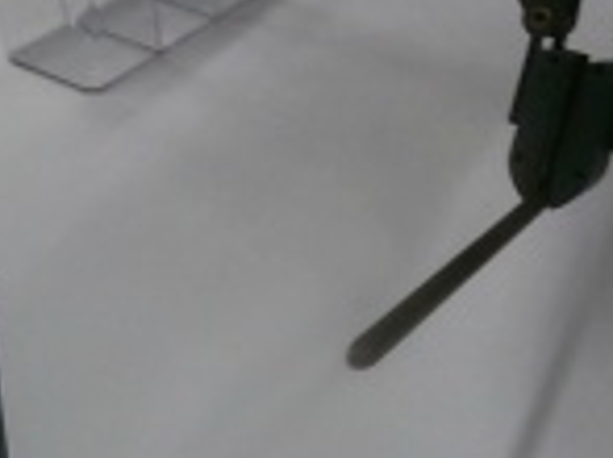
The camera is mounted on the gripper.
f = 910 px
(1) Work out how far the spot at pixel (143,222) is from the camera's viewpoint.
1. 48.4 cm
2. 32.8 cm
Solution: 2
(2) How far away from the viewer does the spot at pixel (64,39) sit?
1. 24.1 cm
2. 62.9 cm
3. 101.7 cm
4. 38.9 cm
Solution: 4
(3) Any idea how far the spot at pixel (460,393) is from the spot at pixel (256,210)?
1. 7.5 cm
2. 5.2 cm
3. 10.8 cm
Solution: 3
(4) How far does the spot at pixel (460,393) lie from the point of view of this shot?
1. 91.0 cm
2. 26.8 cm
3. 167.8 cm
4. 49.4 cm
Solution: 2
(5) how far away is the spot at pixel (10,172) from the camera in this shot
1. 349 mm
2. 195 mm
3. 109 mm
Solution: 1
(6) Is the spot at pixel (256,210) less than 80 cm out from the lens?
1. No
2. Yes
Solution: 2
